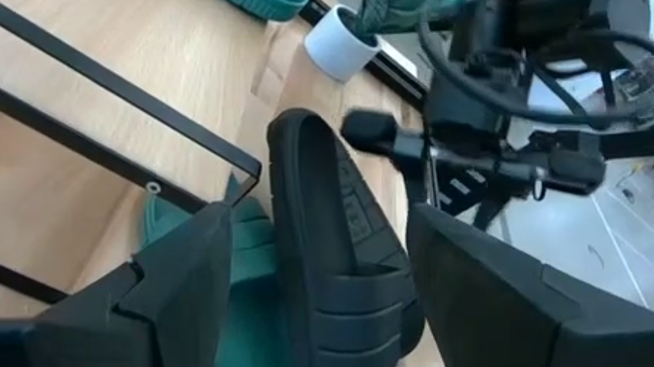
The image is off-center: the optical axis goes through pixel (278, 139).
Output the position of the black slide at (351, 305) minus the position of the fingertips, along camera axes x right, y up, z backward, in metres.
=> (0.041, -0.098, -0.222)
